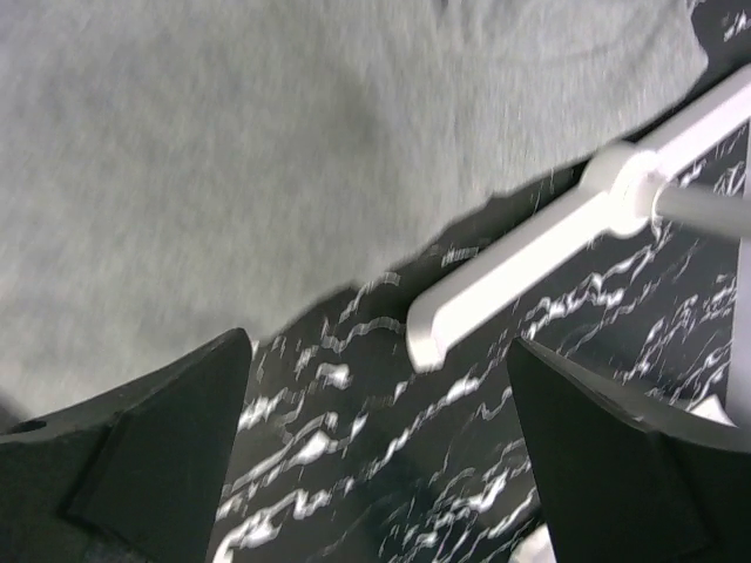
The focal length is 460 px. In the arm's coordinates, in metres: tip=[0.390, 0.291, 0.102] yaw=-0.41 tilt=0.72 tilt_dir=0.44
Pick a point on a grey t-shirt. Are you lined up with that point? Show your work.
Grey t-shirt: at (217, 161)
Spot straight below the gripper: (285, 273)
Gap right in the picture ≈ -0.024 m
Gap up in the picture ≈ 0.054 m
Picture right, in the arm's axes = (cos(yaw), sin(yaw)) = (cos(-0.41), sin(-0.41)) = (0.917, -0.399)
Picture up, in the arm's axes = (-sin(yaw), cos(yaw)) = (0.399, 0.917)
Move = gap right · picture right + gap up · picture up = -0.024 · (0.917, -0.399) + 0.054 · (0.399, 0.917) = (0.000, 0.059) m
Target = tip + move = (0.390, 0.291) + (0.000, 0.059) = (0.390, 0.350) m
Distance to move = √(0.000² + 0.059²) = 0.059 m
Lined up (within 0.02 m)? 0.059 ≥ 0.02, so no
